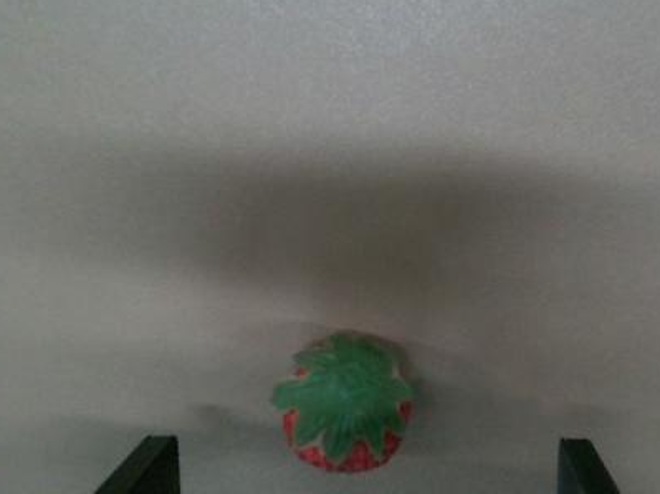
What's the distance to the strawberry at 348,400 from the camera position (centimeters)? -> 14.3
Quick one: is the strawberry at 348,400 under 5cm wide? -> yes
